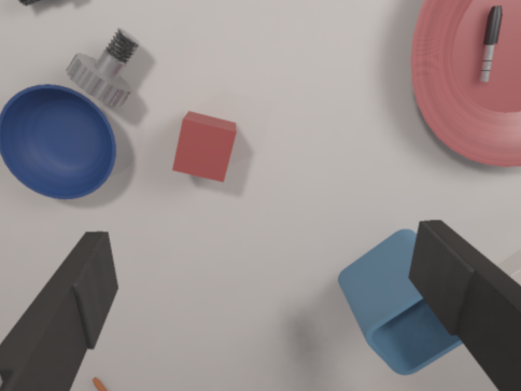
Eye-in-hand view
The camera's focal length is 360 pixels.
The lateral offset of the plug located at <491, 40> from the gripper fingertips is 20.0 cm right.
Relative to where the gripper currently aims, the bin located at <386, 296> lies 12.2 cm right and 14.4 cm down.
The fingertips would draw even with the bin located at <386, 296> after a forward move of 14.4 cm.
Getting the fingertips onto the bolt located at <106, 70> requires moving 10.1 cm left, 3.4 cm up and 19.1 cm forward.
Right now, the cube located at <205, 147> is 18.1 cm from the gripper tips.
The lateral shift required before the jaws line up with the surface at <327, 222> is 8.7 cm right.
Seen from the wrist camera, the bowl located at <56, 141> is offset from the fingertips by 16.0 cm left.
